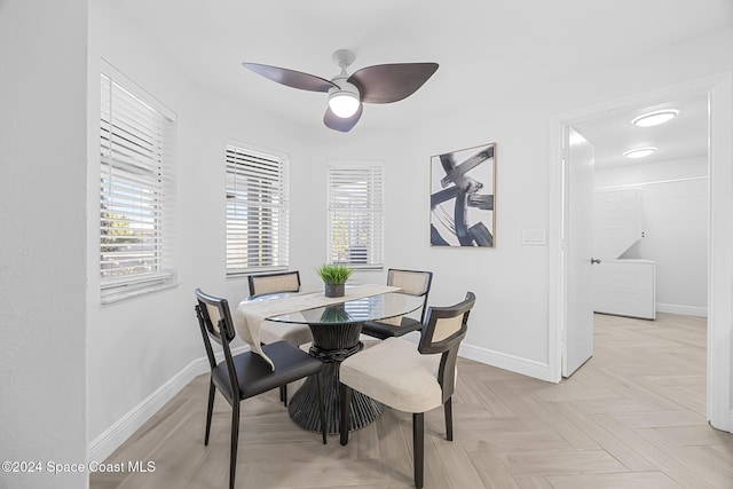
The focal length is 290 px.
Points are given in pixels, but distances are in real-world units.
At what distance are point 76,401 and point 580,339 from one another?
3437 millimetres

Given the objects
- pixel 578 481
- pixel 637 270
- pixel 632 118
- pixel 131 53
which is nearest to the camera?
pixel 578 481

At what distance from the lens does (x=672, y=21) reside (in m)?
1.78

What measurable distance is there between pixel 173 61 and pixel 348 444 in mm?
2935

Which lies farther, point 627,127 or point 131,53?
point 627,127

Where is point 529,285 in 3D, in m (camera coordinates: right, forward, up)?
(1.46, 2.62, -0.37)

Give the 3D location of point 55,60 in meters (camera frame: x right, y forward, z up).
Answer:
(-0.57, 0.54, 0.34)

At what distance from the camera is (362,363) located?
64.1 inches

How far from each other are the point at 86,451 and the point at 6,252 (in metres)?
0.40

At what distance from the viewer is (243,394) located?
144 cm

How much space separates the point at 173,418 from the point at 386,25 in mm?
2875

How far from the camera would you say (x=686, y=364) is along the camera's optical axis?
281 centimetres

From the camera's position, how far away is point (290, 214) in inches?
129

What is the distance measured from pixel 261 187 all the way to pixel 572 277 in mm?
3096

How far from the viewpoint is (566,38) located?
1943 mm

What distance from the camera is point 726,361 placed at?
1.82m

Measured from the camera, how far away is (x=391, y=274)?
3.02 metres

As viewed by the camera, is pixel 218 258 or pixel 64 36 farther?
pixel 218 258

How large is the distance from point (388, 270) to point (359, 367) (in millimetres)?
1716

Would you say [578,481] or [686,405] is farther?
[686,405]

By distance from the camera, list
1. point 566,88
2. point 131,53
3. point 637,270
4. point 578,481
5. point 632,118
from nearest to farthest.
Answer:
point 578,481
point 131,53
point 566,88
point 632,118
point 637,270

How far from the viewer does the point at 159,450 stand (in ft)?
5.42

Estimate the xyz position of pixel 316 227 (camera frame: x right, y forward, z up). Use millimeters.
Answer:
(-594, 3498, 205)
